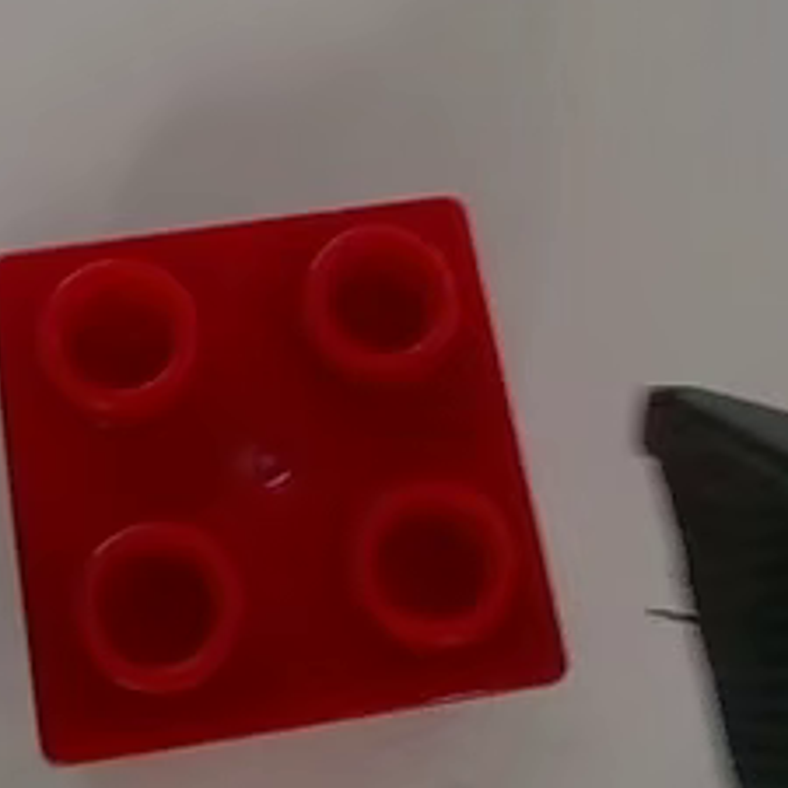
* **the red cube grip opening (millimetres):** 35
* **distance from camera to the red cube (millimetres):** 96
